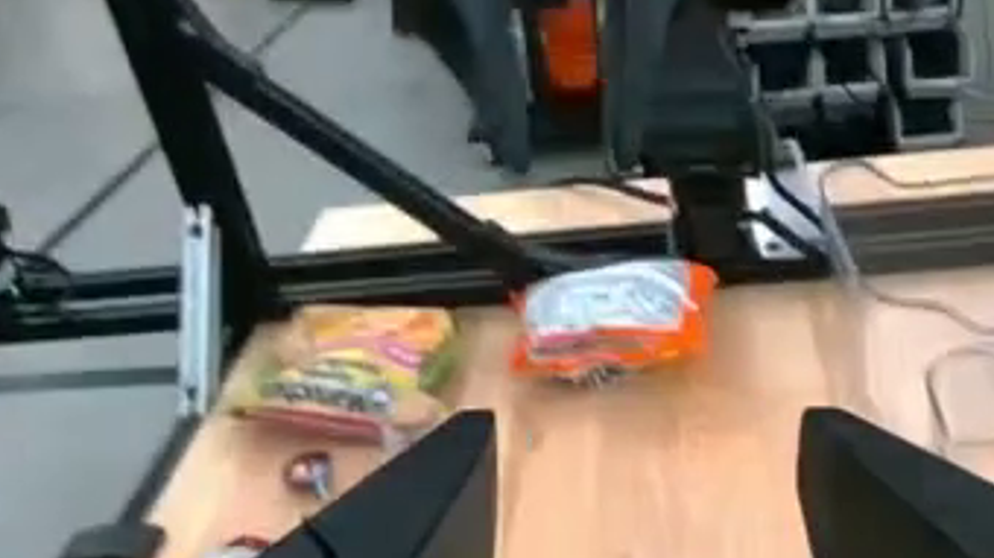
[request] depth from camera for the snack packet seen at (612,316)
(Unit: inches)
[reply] about 24.0 inches
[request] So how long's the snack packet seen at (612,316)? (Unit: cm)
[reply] about 12.9 centimeters
